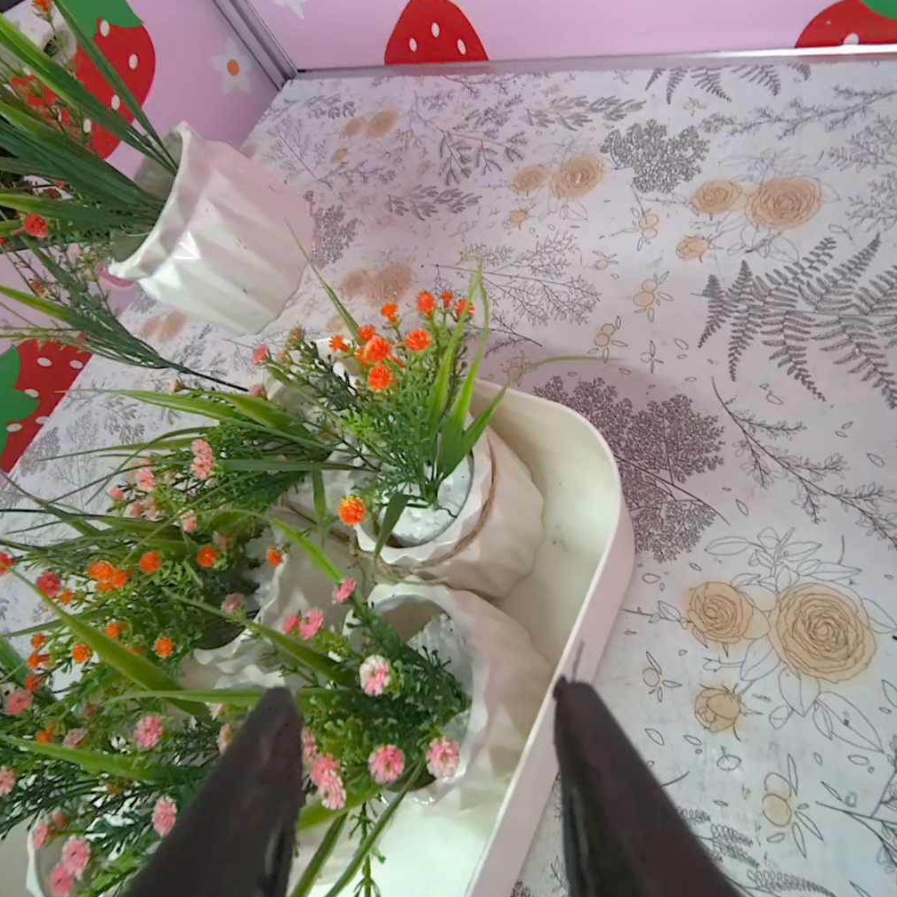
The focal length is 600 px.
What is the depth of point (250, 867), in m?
0.07
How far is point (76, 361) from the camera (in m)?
0.76
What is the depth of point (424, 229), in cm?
52.8
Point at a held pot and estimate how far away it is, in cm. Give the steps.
Pixel: (218, 230)
Edge pixels: (184, 313), (257, 162)
Span in pixels = sqrt((257 - 184)^2 + (313 - 162)^2) = 168 px
Real span: about 8.2 cm
Distance from the camera = focal length * real span / span in pixels = 600 * 8.2 / 168 = 29.3 cm
